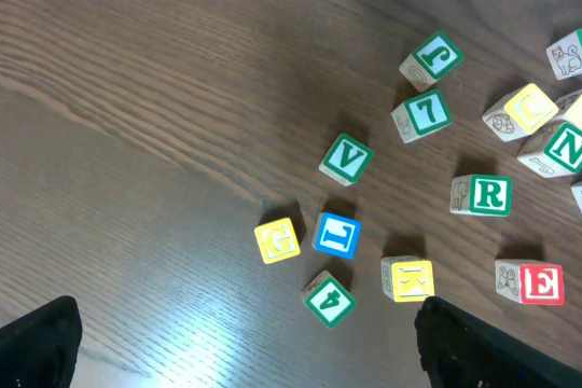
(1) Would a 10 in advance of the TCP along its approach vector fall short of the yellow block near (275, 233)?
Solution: No.
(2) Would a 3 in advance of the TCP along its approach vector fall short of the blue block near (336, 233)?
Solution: Yes.
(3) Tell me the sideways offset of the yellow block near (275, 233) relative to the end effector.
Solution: 1.0 in right to line up with the yellow block near (275, 233).
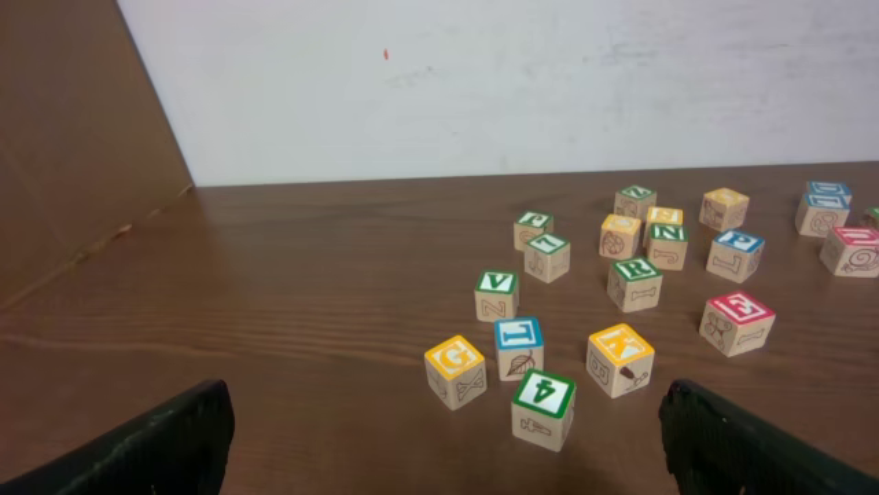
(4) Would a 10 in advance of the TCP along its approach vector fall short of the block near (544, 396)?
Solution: No.
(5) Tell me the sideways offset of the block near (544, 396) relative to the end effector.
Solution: 2.3 in right to line up with the block near (544, 396).
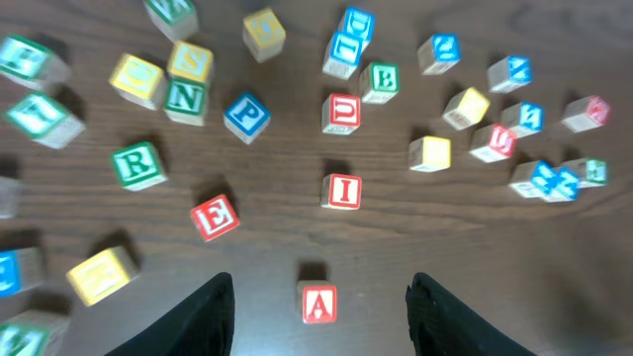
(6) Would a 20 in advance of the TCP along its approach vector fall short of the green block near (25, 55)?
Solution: No.
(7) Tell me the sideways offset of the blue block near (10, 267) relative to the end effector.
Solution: 8.5 in left to line up with the blue block near (10, 267).
